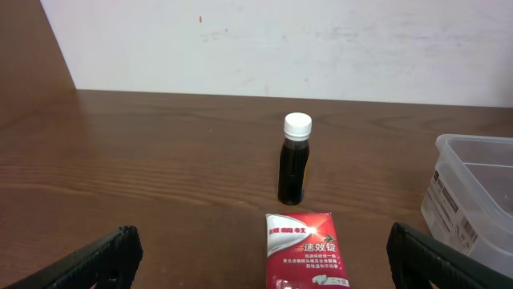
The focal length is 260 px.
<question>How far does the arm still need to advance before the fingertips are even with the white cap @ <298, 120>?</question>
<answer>Roughly 7.6 in ahead of the tips.</answer>
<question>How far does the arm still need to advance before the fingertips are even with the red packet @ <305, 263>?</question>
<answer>Roughly 3.4 in ahead of the tips.</answer>
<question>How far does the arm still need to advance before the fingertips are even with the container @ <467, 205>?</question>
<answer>Roughly 4.4 in ahead of the tips.</answer>
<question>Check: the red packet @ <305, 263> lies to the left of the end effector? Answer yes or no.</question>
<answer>no</answer>
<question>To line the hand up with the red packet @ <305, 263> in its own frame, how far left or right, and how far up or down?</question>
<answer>The gripper should go 1.6 in to the right and 4.7 in down.</answer>
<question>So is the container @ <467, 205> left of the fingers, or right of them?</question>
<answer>For the container @ <467, 205>, it's right.</answer>
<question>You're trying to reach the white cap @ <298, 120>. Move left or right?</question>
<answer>Confirmed: right.</answer>
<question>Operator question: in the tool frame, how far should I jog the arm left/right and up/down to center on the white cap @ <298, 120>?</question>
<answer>To line the gripper up with the white cap @ <298, 120> in its own frame, it should move 1.7 in to the right and 1.1 in down.</answer>
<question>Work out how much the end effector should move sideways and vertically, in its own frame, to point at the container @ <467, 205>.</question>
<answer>The alignment correction needed for the container @ <467, 205> in gripper coordinates is 7.3 in to the right and 3.0 in down.</answer>
